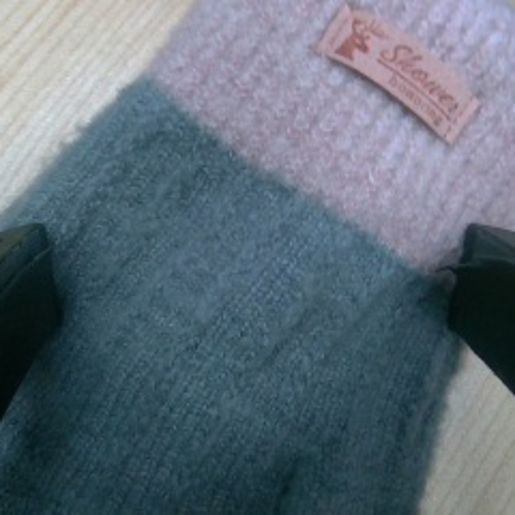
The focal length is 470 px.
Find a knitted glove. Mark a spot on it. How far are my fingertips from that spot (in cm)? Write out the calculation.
Where the fingertips would meet: at (241, 237), depth ~ 10.8 cm
Knitted glove: at (256, 202), depth ~ 10.0 cm
Ahead = object depth - fingertip depth = 10.0 - 10.8 = -0.8 cm
Right of the fingertips ~ 0.3 cm
Down from the fingertips ~ -0.7 cm
Total distance = sqrt(ahead**2 + right**2 + down**2) = sqrt((-0.8)**2 + 0.3**2 + (-0.7)**2) = 1.1 cm
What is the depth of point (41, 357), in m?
0.094
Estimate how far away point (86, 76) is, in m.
0.123
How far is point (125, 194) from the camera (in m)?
0.100
